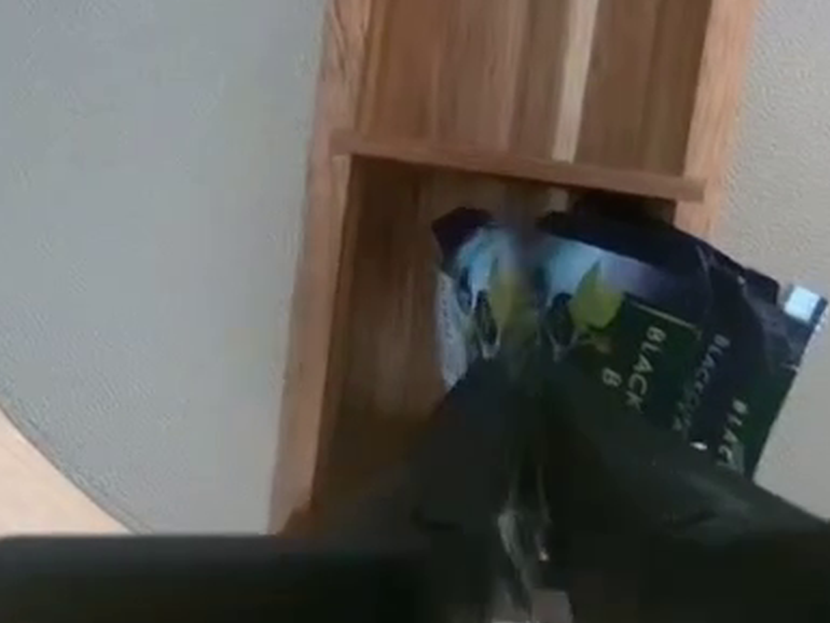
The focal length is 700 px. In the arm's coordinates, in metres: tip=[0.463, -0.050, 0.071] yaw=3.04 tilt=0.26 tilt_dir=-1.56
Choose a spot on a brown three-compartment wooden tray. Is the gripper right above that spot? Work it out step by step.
Brown three-compartment wooden tray: at (540, 1)
Where the gripper would land: (506, 312)
Gap right in the image ≈ 0.006 m
Gap up in the image ≈ 0.077 m
Image right, in the arm's axes = (cos(yaw), sin(yaw)) = (cos(3.04), sin(3.04)) = (-0.995, 0.101)
Image up, in the arm's axes = (-sin(yaw), cos(yaw)) = (-0.101, -0.995)
Move = gap right · image right + gap up · image up = 0.006 · (-0.995, 0.101) + 0.077 · (-0.101, -0.995) = (-0.014, -0.076) m
New position = tip + move = (0.463, -0.050) + (-0.014, -0.076) = (0.449, -0.126) m
Distance to move = √((-0.014)² + (-0.076)²) = 0.077 m
Lined up (within 0.02 m)? 0.077 ≥ 0.02, so no
